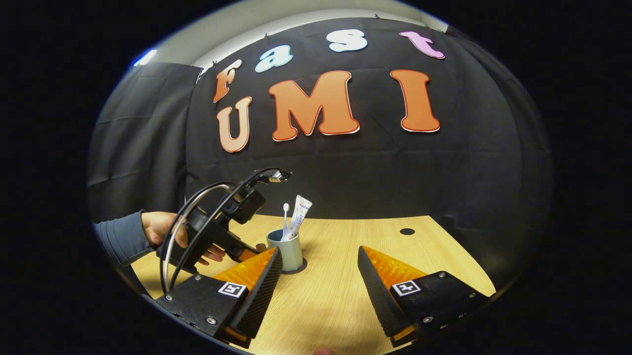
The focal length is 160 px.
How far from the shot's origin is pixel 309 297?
0.221 meters

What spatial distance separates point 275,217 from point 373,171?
497 mm

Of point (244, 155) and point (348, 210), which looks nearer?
point (348, 210)

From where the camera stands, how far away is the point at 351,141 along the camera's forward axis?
53.5 centimetres

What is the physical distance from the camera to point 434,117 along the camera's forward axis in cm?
40.5

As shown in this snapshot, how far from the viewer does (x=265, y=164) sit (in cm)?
67.9

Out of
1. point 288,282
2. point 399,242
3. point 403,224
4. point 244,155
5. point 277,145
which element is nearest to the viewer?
point 288,282

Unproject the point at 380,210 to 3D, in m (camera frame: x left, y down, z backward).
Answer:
(-0.243, 0.123, -0.573)

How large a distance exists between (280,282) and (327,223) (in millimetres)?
354

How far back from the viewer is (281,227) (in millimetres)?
598

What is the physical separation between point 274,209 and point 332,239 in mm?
362

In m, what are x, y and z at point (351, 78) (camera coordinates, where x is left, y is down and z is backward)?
(-0.125, -0.442, -0.460)

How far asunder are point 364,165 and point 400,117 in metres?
0.242

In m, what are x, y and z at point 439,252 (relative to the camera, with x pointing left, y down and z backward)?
(-0.314, 0.205, -0.278)

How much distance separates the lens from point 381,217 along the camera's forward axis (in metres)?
0.580

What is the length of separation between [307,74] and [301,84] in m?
0.062

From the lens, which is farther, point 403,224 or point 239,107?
point 239,107

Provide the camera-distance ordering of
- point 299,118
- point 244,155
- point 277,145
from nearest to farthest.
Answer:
point 299,118
point 277,145
point 244,155

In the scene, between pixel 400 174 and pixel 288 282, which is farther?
pixel 400 174

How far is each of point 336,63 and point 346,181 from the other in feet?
1.814

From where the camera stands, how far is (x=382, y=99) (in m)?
0.452

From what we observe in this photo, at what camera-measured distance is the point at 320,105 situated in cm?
52.4

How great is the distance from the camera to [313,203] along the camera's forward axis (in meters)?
0.652
